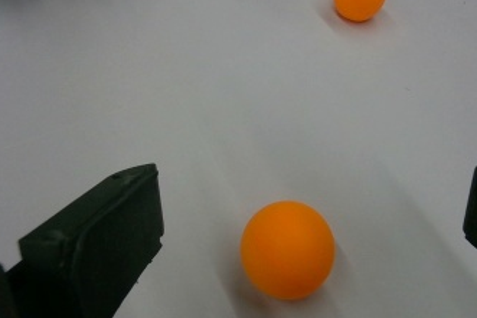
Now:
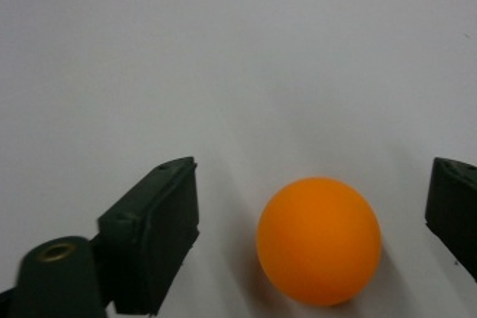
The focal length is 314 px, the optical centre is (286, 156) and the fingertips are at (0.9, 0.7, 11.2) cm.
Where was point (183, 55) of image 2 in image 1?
[179, 103]
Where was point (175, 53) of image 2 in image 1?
[171, 102]
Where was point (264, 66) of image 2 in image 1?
[246, 113]
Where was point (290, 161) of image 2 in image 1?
[267, 188]
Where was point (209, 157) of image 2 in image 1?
[200, 185]
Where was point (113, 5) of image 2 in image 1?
[120, 63]
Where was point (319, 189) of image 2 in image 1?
[288, 208]
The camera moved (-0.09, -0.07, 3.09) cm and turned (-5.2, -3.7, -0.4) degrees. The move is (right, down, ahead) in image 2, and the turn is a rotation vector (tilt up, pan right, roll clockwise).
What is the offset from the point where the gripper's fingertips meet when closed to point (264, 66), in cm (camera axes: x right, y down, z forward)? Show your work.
In image 1: (246, 113)
Lens distortion: small, but the shift is too small to rely on once the turn is undone
Estimated depth ≈ 15.3 cm
Right of the camera = (x - centre x) · depth / focal length = (264 - 286) · 15.3 / 314 = -1.1 cm
Down from the camera = (y - centre y) · depth / focal length = (66 - 156) · 15.3 / 314 = -4.4 cm
From the fingertips = (right, down, depth) - fingertips = (-1.1, -4.4, 15.3) - (0.9, 0.7, 11.2) = (-2.0, -5.1, 4.1) cm
Between the fingers? no
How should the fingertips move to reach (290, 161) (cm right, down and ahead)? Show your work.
In image 1: (267, 188)
Lens distortion: small
Without the rotation = (267, 188) rotated by (5.2, 3.7, 0.4) degrees = (287, 159)
Disparity in x = 287 - 290 = -3 px, too small to triangulate
Estimated depth ≈ 13.3 cm
Right of the camera = (x - centre x) · depth / focal length = (290 - 286) · 13.3 / 314 = 0.2 cm
Down from the camera = (y - centre y) · depth / focal length = (161 - 156) · 13.3 / 314 = 0.2 cm
From the fingertips = (right, down, depth) - fingertips = (0.2, 0.2, 13.3) - (0.9, 0.7, 11.2) = (-0.7, -0.5, 2.1) cm
Between the fingers? no
